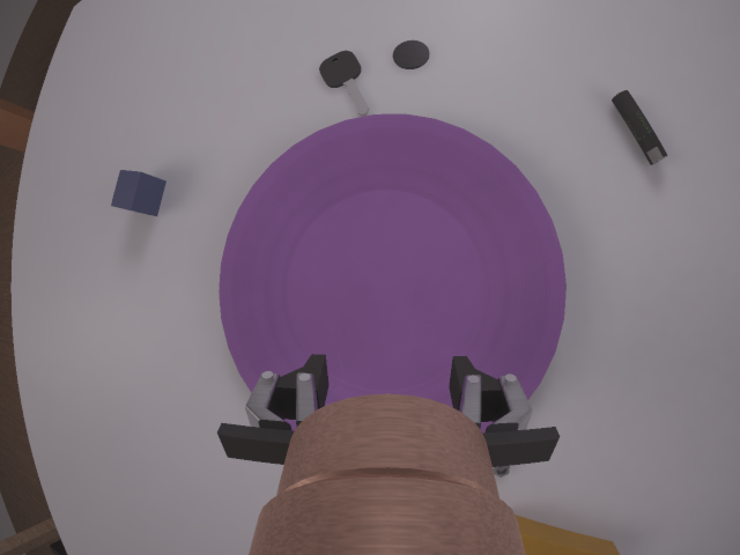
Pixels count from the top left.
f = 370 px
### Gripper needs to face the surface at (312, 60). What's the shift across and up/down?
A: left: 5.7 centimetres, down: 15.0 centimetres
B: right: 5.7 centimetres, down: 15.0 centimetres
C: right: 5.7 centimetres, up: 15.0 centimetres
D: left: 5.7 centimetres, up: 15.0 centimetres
D

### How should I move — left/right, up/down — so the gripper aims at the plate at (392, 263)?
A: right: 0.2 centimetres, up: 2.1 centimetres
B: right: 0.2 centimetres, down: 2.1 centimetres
A

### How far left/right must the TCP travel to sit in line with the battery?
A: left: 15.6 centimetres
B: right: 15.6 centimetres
B

